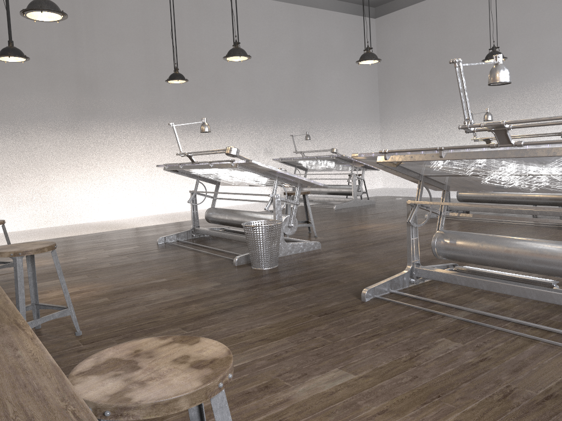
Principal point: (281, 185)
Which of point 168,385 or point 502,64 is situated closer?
point 168,385

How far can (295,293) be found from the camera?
3254 mm

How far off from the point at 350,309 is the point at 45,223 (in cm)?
663

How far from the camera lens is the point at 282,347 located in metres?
2.34

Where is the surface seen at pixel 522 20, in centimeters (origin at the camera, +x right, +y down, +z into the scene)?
(471, -323, 950)

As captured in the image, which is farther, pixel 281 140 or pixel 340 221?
pixel 281 140

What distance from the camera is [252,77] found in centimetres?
1028

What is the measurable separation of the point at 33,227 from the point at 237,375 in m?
6.90

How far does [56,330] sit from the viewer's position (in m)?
2.78

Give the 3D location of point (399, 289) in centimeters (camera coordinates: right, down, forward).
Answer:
(78, 69, 319)

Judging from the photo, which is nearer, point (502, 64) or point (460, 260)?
point (502, 64)

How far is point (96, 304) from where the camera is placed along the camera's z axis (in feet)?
10.7

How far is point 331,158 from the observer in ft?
27.2

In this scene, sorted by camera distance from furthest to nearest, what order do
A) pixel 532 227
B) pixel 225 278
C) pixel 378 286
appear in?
1. pixel 532 227
2. pixel 225 278
3. pixel 378 286

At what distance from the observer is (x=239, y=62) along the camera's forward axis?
33.1 feet

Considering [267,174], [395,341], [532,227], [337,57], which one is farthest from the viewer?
[337,57]

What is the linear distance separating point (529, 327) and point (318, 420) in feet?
4.37

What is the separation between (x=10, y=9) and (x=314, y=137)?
21.1 ft

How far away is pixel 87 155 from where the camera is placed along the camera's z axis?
8.30 metres

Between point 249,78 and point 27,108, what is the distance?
4.31 metres

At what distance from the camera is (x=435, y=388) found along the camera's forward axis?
6.07 ft

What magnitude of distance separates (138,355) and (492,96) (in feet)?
34.4

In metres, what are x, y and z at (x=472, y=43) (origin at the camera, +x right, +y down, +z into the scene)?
(4.09, -3.04, 10.37)
